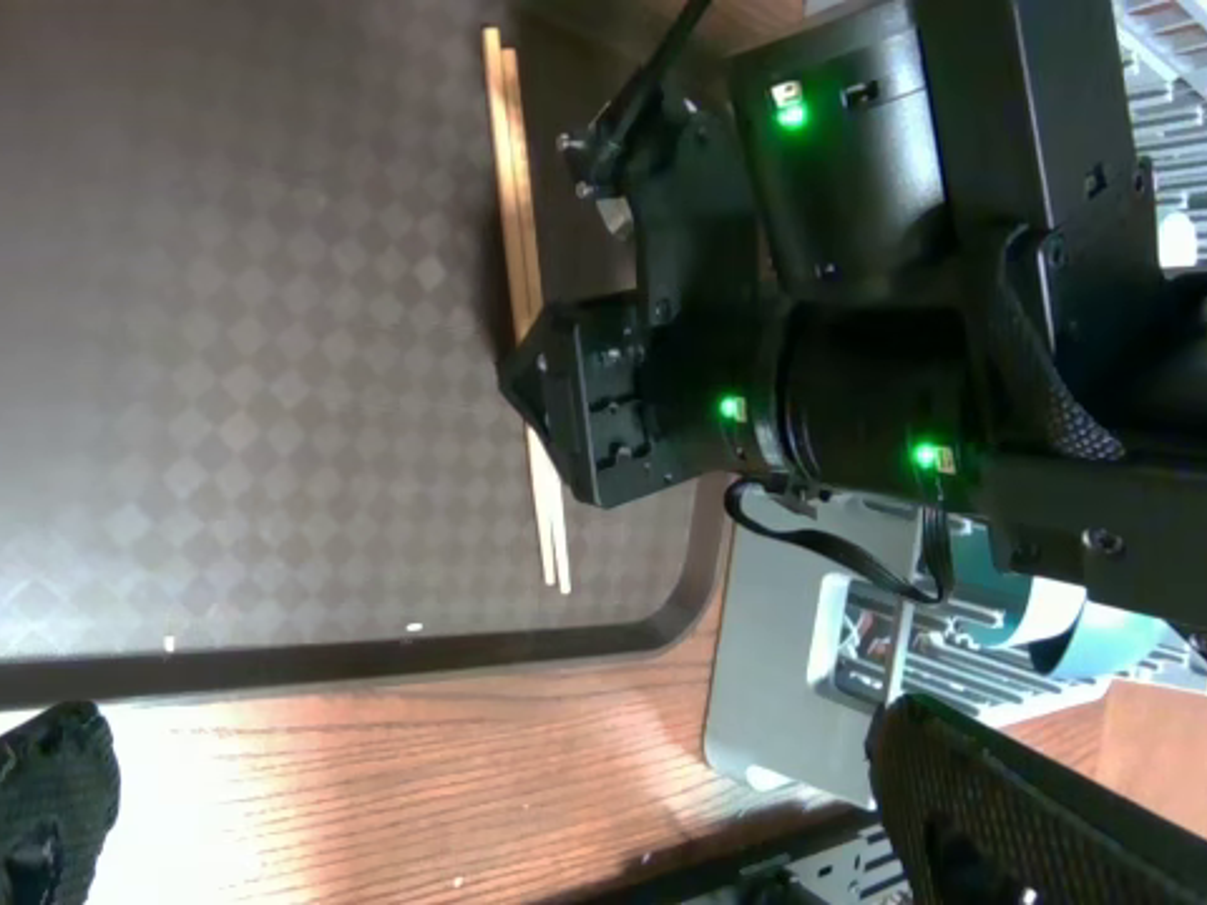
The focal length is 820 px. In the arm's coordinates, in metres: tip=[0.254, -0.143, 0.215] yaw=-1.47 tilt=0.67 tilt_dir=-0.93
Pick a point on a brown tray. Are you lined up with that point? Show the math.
Brown tray: at (96, 418)
Where the gripper would land if lowered straight down: (115, 476)
Error right in the image ≈ -0.005 m
Error up in the image ≈ 0.021 m
Image right, in the arm's axes = (cos(yaw), sin(yaw)) = (cos(-1.47), sin(-1.47)) = (0.101, -0.995)
Image up, in the arm's axes = (-sin(yaw), cos(yaw)) = (0.995, 0.101)
Move = error right × image right + error up × image up = -0.005 × (0.101, -0.995) + 0.021 × (0.995, 0.101) = (0.020, 0.007) m
Target = tip + move = (0.254, -0.143) + (0.020, 0.007) = (0.274, -0.136) m
Distance to move = √(0.020² + 0.007²) = 0.021 m
Lined up (within 0.02 m)? 0.021 ≥ 0.02, so no
